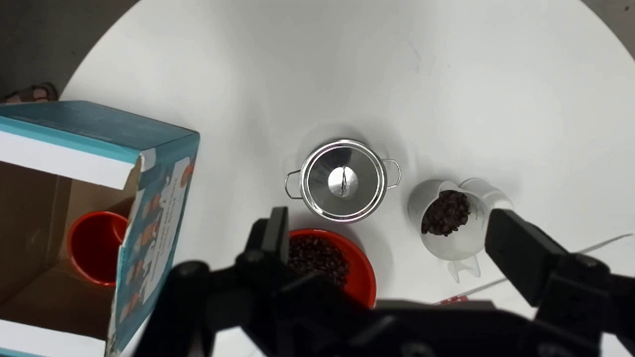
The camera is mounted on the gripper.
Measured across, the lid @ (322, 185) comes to 10 centimetres.
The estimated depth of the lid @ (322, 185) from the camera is 43 centimetres.
